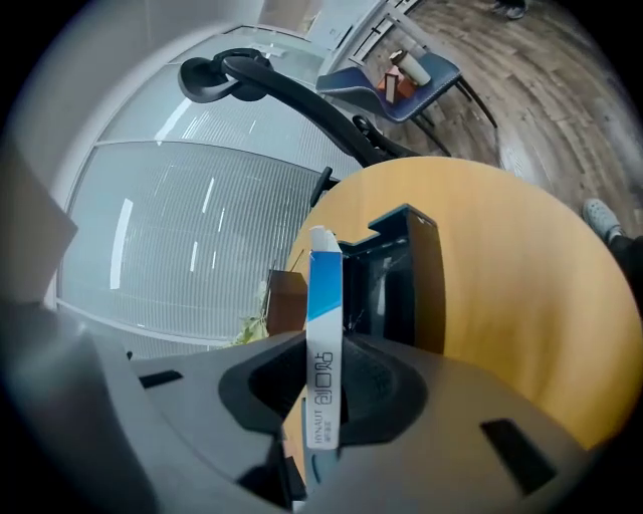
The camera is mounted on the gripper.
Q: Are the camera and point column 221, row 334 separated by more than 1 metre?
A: No
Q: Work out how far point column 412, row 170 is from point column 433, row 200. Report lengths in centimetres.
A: Approximately 4.8 centimetres
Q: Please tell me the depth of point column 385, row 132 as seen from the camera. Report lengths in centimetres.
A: Approximately 121.3 centimetres
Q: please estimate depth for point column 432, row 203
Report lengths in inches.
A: Approximately 4.6 inches
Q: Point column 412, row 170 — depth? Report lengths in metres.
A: Approximately 0.139 metres
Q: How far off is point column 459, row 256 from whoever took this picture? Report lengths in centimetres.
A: Approximately 9.3 centimetres
